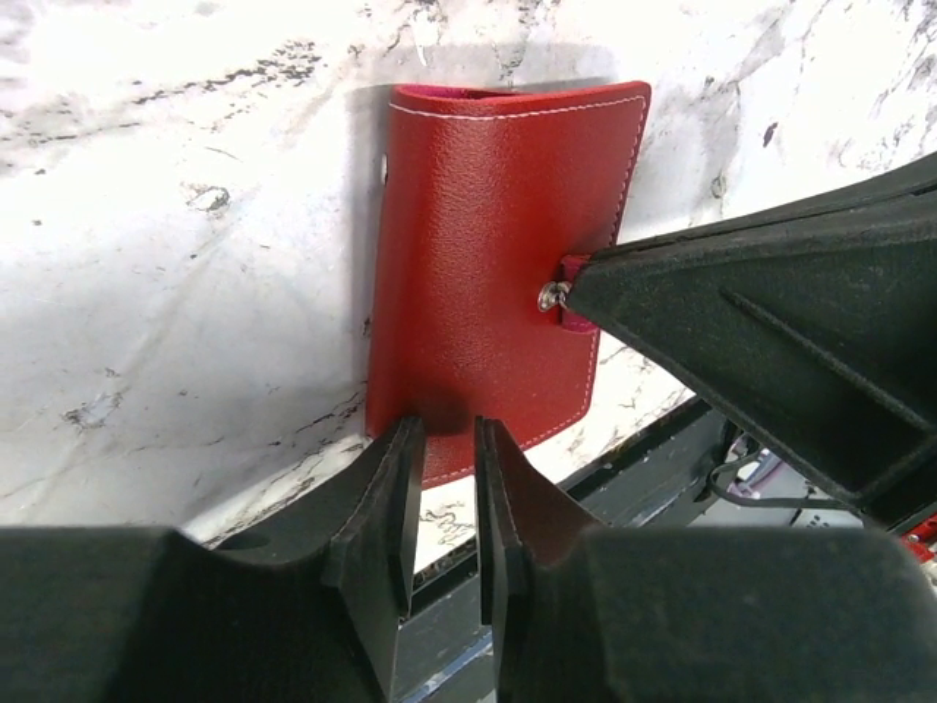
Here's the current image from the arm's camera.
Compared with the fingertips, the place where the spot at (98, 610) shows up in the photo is lower.
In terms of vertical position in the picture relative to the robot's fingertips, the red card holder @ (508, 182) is further up.
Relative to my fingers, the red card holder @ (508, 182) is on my right.
